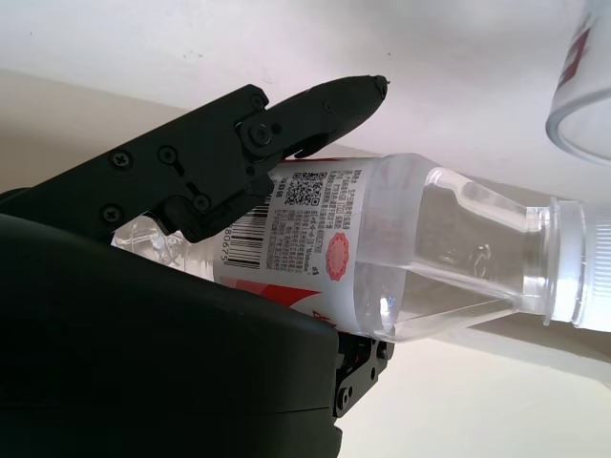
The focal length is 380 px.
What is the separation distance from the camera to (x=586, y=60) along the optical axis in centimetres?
7.5
